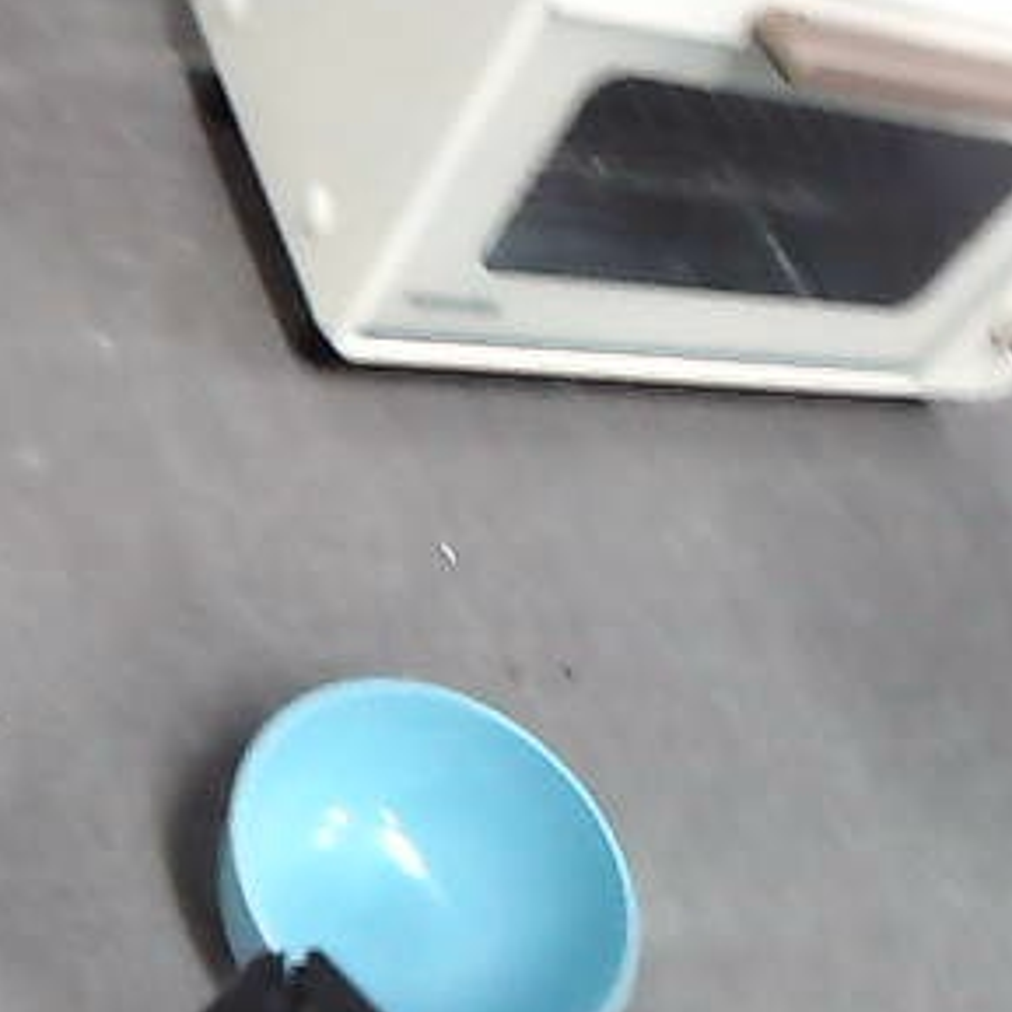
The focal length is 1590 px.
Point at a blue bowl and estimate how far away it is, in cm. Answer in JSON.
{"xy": [414, 842], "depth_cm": 48.0}
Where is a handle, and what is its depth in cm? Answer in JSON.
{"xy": [842, 61], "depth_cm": 49.1}
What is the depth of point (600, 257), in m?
0.581
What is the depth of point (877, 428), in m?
0.737
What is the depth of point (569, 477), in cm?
63.3
